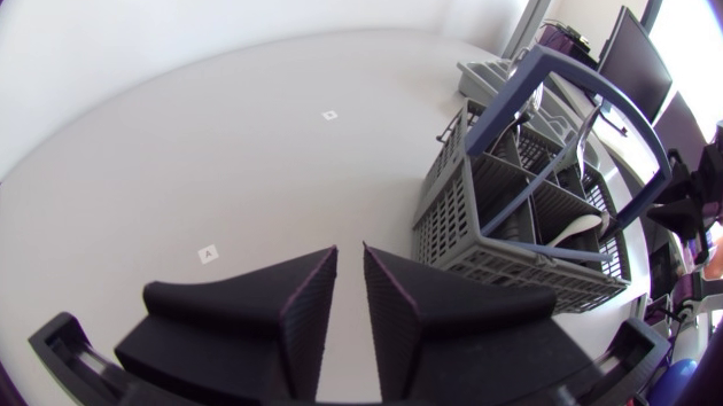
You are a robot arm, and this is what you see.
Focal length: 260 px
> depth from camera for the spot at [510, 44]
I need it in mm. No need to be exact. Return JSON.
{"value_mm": 668}
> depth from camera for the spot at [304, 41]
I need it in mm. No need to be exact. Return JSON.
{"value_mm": 455}
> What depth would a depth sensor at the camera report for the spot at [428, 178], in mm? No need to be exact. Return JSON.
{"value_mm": 280}
